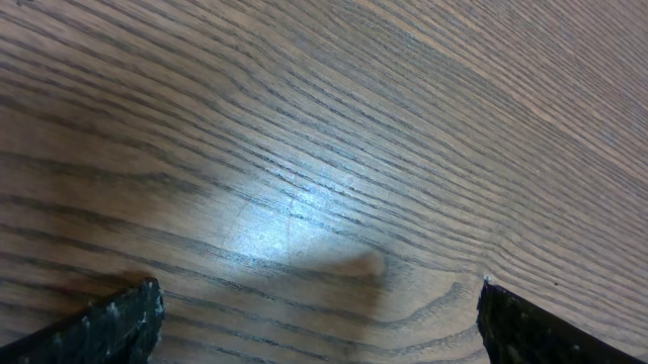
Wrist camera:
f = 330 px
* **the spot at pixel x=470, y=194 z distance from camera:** 5.7 inches
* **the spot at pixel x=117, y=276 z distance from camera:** 3.8 inches
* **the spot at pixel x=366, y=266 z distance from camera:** 5.0 inches
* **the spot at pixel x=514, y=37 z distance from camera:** 6.3 inches
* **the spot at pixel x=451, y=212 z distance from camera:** 5.6 inches
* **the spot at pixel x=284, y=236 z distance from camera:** 4.5 inches
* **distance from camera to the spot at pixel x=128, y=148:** 3.9 inches
